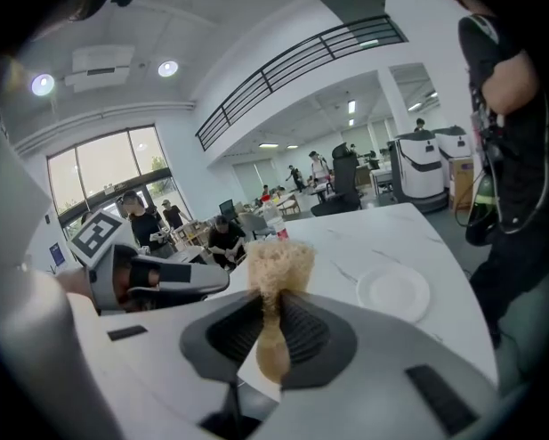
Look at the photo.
Looking at this photo, what's the depth of the surface at [391, 215] in feet? -> 1.4
Looking at this photo, what's the depth of the surface at [250, 157] in feet? -> 17.6
Looking at this photo, what's the depth of the surface at [222, 180] in feet? -> 14.7
Looking at this photo, what's the depth of the surface at [196, 213] in feet? -> 12.3
